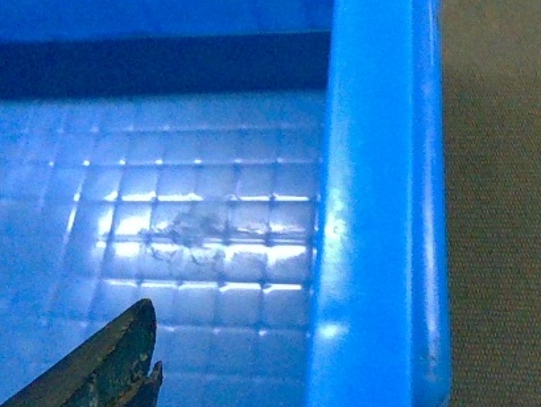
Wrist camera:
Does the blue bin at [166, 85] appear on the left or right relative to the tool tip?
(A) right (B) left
B
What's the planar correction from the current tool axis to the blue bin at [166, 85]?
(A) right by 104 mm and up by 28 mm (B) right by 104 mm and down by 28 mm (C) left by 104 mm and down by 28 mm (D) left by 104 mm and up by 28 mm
C
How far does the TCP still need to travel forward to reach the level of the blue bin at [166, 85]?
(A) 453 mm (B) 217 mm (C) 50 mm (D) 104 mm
B
